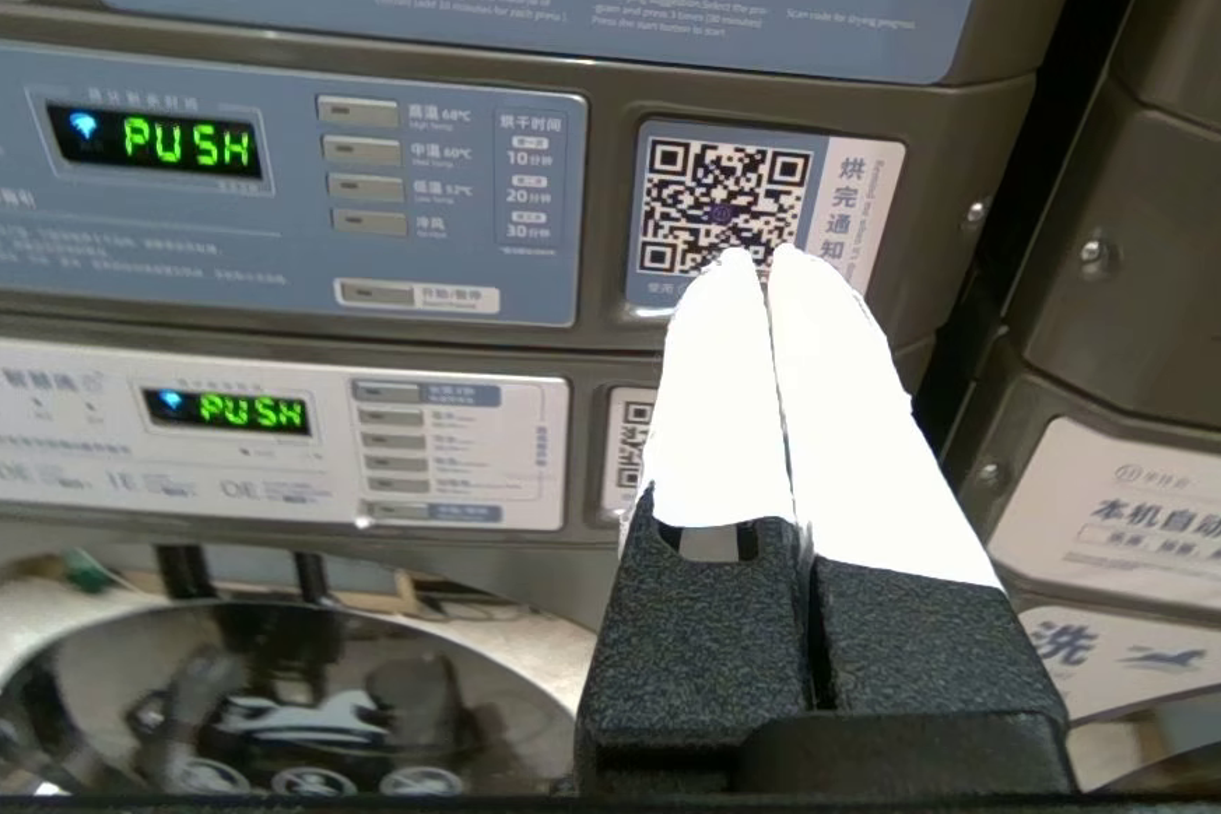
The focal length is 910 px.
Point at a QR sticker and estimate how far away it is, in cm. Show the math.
Location: (725, 189)
Endpoints: (643, 204), (802, 217)
Apparent size = sqrt((802 - 643)^2 + (217 - 204)^2) = 160 px
Physical size ≈ 6.2 cm
Depth = focal length * physical size / apparent size = 910 * 6.2 / 160 = 35.3 cm
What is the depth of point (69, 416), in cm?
40.1
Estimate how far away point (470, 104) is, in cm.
31.3
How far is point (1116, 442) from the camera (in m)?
0.42
